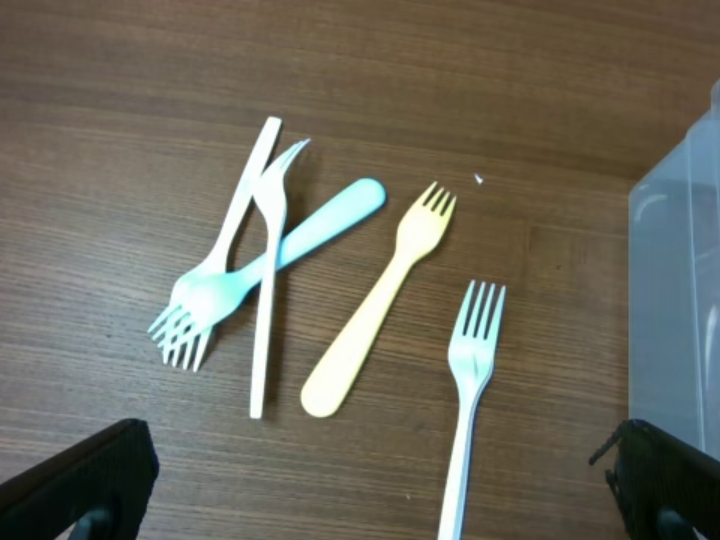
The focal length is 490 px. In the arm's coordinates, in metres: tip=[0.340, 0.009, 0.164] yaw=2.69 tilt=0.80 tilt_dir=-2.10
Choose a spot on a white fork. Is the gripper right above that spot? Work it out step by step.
White fork: pixel (470, 390)
Where the gripper would land: (359, 444)
Gap right in the image ≈ 0.061 m
Gap up in the image ≈ 0.028 m
Image right, in the arm's axes = (cos(yaw), sin(yaw)) = (cos(2.69), sin(2.69)) = (-0.900, 0.436)
Image up, in the arm's axes = (-sin(yaw), cos(yaw)) = (-0.436, -0.900)
Move = gap right × image right + gap up × image up = 0.061 × (-0.900, 0.436) + 0.028 × (-0.436, -0.900) = (-0.067, 0.001) m
Goal = tip + move = (0.340, 0.009) + (-0.067, 0.001) = (0.273, 0.010) m
Length of the move = √((-0.067)² + 0.001²) = 0.067 m
Lined up (within 0.02 m)? 0.067 ≥ 0.02, so no
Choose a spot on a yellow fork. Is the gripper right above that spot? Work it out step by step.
Yellow fork: pixel (380, 315)
Where the gripper would land: (359, 444)
Gap right in the image ≈ 0.010 m
Gap up in the image ≈ 0.071 m
Image right, in the arm's axes = (cos(yaw), sin(yaw)) = (cos(2.69), sin(2.69)) = (-0.900, 0.436)
Image up, in the arm's axes = (-sin(yaw), cos(yaw)) = (-0.436, -0.900)
Move = gap right × image right + gap up × image up = 0.010 × (-0.900, 0.436) + 0.071 × (-0.436, -0.900) = (-0.040, -0.060) m
Goal = tip + move = (0.340, 0.009) + (-0.040, -0.060) = (0.300, -0.051) m
Length of the move = √((-0.040)² + (-0.060)²) = 0.072 m
Lined up (within 0.02 m)? 0.072 ≥ 0.02, so no
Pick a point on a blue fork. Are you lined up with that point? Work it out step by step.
Blue fork: pixel (335, 215)
Where the gripper would land: (359, 444)
Gap right in the image ≈ -0.019 m
Gap up in the image ≈ 0.130 m
Image right, in the arm's axes = (cos(yaw), sin(yaw)) = (cos(2.69), sin(2.69)) = (-0.900, 0.436)
Image up, in the arm's axes = (-sin(yaw), cos(yaw)) = (-0.436, -0.900)
Move = gap right × image right + gap up × image up = -0.019 × (-0.900, 0.436) + 0.130 × (-0.436, -0.900) = (-0.040, -0.125) m
Goal = tip + move = (0.340, 0.009) + (-0.040, -0.125) = (0.300, -0.116) m
Length of the move = √((-0.040)² + (-0.125)²) = 0.131 m
Lined up (within 0.02 m)? 0.131 ≥ 0.02, so no
